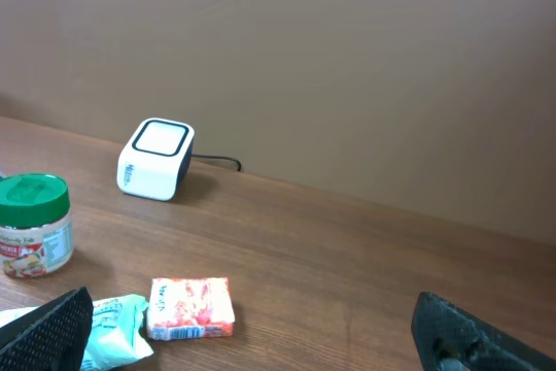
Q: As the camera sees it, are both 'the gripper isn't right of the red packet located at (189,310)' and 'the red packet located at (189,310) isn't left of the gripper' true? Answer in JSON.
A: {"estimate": "no"}
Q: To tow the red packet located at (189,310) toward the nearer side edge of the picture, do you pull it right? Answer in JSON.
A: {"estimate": "no"}
